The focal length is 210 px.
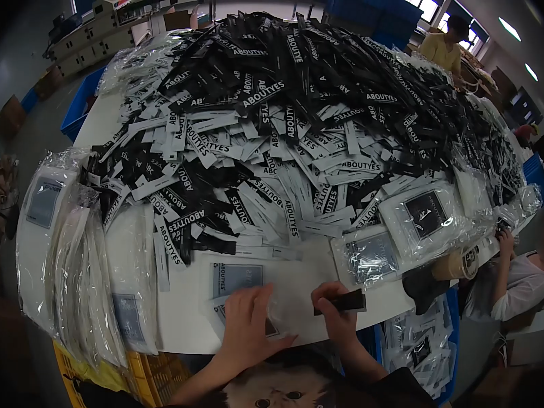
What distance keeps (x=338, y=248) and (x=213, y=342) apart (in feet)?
1.018

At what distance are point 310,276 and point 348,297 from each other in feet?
0.453

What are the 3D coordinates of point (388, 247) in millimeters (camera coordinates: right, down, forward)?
(237, 88, 370)

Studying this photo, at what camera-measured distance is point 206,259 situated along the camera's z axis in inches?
15.38

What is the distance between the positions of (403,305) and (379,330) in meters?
0.105

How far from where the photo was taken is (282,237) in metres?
0.422

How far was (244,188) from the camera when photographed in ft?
1.478

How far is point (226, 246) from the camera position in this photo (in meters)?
0.396

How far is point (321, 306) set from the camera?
0.855 feet

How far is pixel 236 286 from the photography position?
376mm

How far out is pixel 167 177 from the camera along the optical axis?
36.0 cm

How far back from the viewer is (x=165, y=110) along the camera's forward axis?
34.4 cm

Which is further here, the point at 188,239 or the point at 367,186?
the point at 367,186

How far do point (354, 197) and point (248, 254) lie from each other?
26.8 cm

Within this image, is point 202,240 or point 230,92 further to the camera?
point 202,240

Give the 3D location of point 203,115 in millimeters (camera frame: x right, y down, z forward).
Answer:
(-122, -157, 334)

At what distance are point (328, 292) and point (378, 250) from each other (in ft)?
0.542

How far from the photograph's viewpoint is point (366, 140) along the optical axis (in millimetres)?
402

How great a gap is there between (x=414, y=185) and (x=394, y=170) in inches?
2.43

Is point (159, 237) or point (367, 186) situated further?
point (367, 186)

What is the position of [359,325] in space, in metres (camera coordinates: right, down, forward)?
(0.206, 0.289, 0.402)
